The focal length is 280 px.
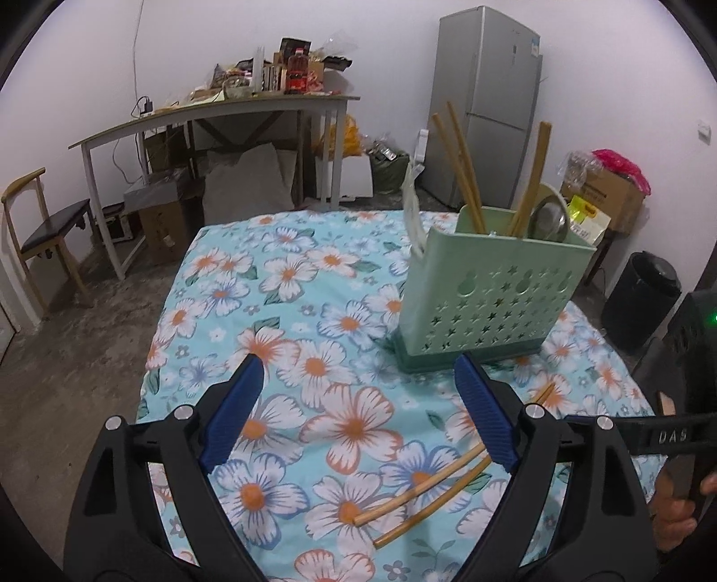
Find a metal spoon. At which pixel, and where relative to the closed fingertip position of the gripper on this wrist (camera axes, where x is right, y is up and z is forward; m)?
[548,217], offset (0.174, 0.097, 0.075)

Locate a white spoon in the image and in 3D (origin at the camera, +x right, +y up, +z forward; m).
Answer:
[412, 211], at (0.038, 0.055, 0.196)

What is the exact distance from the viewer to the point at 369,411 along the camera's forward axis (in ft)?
0.62

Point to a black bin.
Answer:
(640,300)

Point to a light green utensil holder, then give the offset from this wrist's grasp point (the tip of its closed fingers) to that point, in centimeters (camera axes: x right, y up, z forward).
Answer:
[488, 300], offset (10.5, 2.2, 7.8)

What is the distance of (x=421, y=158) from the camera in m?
2.06

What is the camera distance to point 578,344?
0.27 metres

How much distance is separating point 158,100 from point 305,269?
2358mm

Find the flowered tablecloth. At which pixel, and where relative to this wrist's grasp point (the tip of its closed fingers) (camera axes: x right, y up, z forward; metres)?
(287, 287), offset (-0.081, 0.032, 0.170)

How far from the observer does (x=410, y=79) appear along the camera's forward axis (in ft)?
5.75

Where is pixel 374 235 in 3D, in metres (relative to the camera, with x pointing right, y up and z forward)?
(0.022, 0.075, 0.408)

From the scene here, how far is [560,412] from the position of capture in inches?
8.05

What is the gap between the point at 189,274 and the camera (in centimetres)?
32.7

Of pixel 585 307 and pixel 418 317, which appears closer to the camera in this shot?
pixel 418 317

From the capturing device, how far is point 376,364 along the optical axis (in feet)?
0.80

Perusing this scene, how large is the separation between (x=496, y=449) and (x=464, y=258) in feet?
0.44

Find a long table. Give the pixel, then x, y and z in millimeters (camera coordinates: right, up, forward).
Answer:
[215,112], at (-489, 583, 702)

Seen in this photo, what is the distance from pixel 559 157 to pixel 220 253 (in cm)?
218.7

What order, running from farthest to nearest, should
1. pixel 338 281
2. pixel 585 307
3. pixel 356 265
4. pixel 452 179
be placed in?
pixel 452 179 > pixel 585 307 > pixel 356 265 > pixel 338 281

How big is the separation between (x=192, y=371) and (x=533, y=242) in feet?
1.01

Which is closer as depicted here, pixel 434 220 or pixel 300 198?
pixel 434 220

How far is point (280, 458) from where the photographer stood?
0.16 metres

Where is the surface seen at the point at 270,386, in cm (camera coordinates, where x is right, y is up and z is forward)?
(-7.0, -8.0, 19.8)
